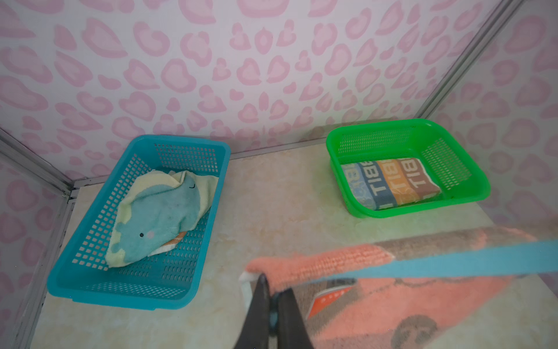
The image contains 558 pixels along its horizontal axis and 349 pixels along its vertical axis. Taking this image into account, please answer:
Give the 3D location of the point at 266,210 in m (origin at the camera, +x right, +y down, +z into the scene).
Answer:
(-0.018, 0.094, 0.533)

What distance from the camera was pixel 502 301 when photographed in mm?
438

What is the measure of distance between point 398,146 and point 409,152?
0.141 feet

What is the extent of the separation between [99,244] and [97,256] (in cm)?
2.2

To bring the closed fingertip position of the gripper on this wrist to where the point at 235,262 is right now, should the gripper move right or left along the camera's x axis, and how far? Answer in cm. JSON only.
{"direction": "left", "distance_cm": 8.6}

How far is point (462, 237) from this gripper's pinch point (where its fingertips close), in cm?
11.2

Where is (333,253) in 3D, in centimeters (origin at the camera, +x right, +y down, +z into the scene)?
(2.7, 3.3, 8.6)

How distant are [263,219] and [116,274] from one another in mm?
345

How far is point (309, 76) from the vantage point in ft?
1.68

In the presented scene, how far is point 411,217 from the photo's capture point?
0.54 metres

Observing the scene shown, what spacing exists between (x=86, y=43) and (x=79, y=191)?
384 mm

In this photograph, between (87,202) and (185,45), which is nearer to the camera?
(185,45)

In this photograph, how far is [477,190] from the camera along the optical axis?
19.49 inches

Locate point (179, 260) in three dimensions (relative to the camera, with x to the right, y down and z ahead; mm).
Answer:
(-217, 188, 454)

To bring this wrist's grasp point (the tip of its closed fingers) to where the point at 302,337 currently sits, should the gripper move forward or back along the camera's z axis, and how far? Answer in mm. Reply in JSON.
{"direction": "back", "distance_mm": 35}

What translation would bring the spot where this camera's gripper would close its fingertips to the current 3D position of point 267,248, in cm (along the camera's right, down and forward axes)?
(-1.1, 12.0, 38.6)

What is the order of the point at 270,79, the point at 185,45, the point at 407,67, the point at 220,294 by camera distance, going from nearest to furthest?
the point at 185,45 < the point at 220,294 < the point at 270,79 < the point at 407,67

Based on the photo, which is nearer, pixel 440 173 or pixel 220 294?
pixel 220 294

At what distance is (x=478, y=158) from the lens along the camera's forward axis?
0.60m

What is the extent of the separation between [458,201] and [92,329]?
32.60 inches

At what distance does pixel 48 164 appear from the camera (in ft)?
1.68

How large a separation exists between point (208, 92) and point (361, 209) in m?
0.45

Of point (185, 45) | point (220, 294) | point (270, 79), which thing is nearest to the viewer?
point (185, 45)

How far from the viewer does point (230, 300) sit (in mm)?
420

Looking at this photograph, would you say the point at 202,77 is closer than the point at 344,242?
Yes

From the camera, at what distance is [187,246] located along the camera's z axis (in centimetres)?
47.1

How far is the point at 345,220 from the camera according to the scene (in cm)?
52.9
